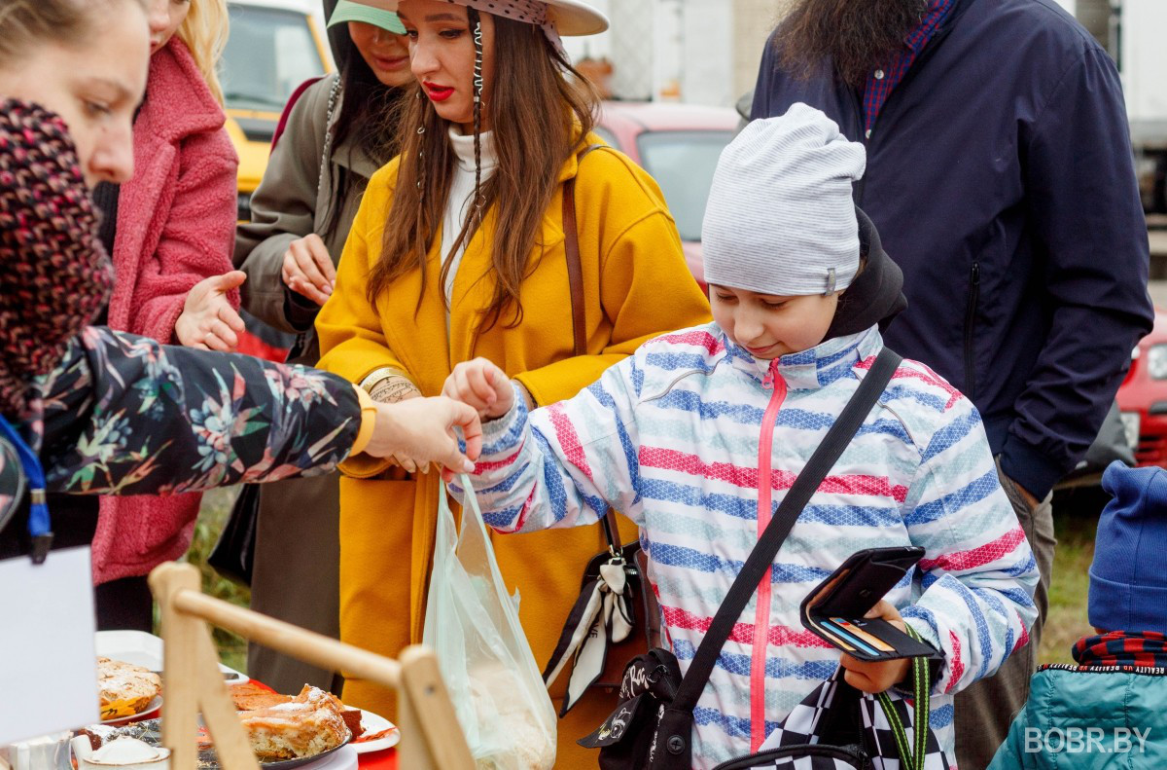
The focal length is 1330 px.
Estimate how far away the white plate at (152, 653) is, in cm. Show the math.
Edges: (95, 636), (248, 680)
Actual size: about 29.9 cm
Apparent size = sqrt((248 - 95)^2 + (680 - 636)^2) = 159 px
Depth = focal length * actual size / apparent size = 1330 * 29.9 / 159 = 250.1 cm
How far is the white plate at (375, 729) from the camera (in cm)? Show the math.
Edges: (353, 741), (398, 741)
Actual size: about 7.0 cm
Apparent size = 398 - 353 = 45 px
Depth = focal length * actual size / apparent size = 1330 * 7.0 / 45 = 206.9 cm
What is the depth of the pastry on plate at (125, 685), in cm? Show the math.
Edges: (107, 657), (107, 721)
Actual size: about 10.4 cm
Apparent size = 721 - 657 = 64 px
Depth = focal length * actual size / apparent size = 1330 * 10.4 / 64 = 216.1 cm
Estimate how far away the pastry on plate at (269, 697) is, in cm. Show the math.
Edges: (229, 687), (361, 720)
Actual size: about 21.5 cm
Apparent size = sqrt((361 - 229)^2 + (720 - 687)^2) = 136 px
Depth = focal length * actual size / apparent size = 1330 * 21.5 / 136 = 210.3 cm
